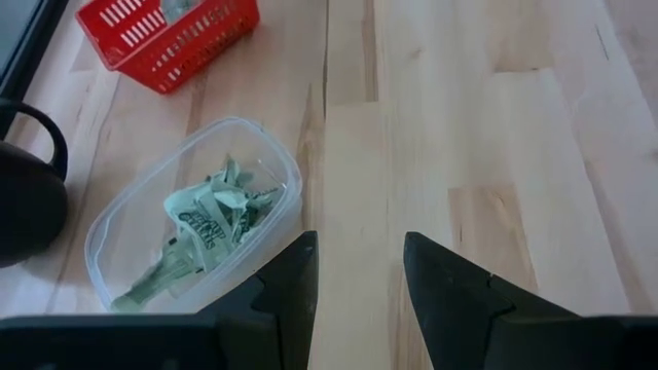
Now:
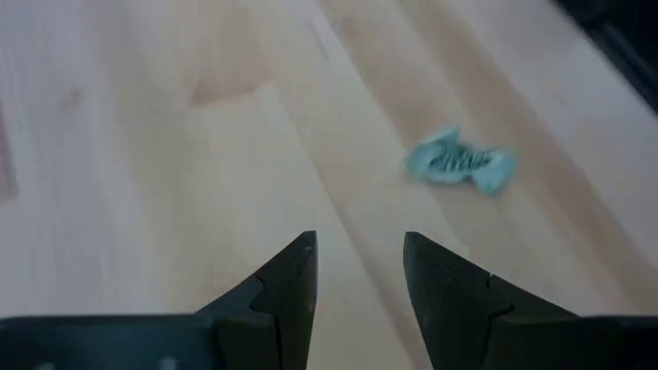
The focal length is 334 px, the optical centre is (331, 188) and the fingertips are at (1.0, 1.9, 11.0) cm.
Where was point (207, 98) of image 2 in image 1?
[502, 68]
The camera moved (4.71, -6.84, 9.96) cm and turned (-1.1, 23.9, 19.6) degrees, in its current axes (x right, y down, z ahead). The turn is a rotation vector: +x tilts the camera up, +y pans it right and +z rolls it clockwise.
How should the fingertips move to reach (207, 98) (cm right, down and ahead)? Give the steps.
In image 1: (502, 68)
Lens distortion: small
Without the rotation = (502, 68) rotated by (1.1, -23.9, -19.6) degrees = (307, 48)
Disparity in x = 307 - 207 = 100 px
Pixels from centre = 307 - 331 = -24 px
Depth = (focal length × move right - pixels from centre × move ahead) / disparity = (334 × 4.71 - (-24) × 9.96) / 100 = (1573.14 - (-239.04)) / 100 = 1812.18 / 100 = 18.1 cm
Right of the camera = (x - centre x) × depth / focal length = (207 - 331) × 18.1 / 334 = -6.7 cm
Down from the camera = (y - centre y) × depth / focal length = (98 - 188) × 18.1 / 334 = -4.9 cm
Offset = (right, down, depth) - fingertips = (-6.7, -4.9, 18.1) - (1.0, 1.9, 11.0) = (-7.7, -6.8, 7.1) cm
Between the fingers? no
